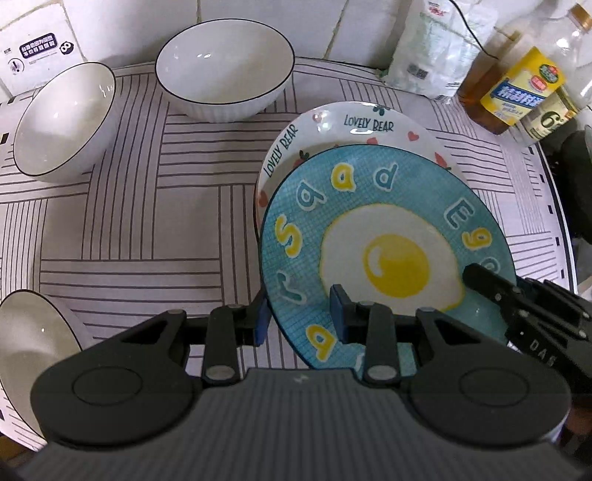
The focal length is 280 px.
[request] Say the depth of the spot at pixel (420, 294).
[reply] Around 7.5 inches.
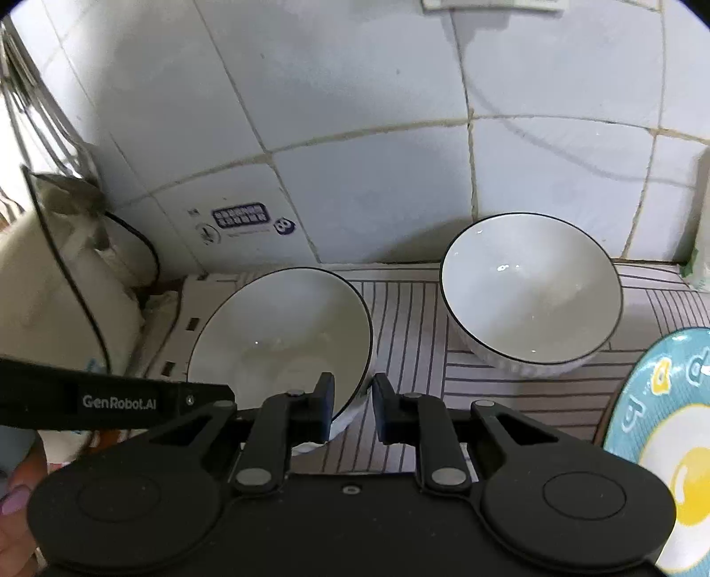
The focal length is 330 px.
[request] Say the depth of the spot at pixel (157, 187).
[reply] Around 11.1 inches.
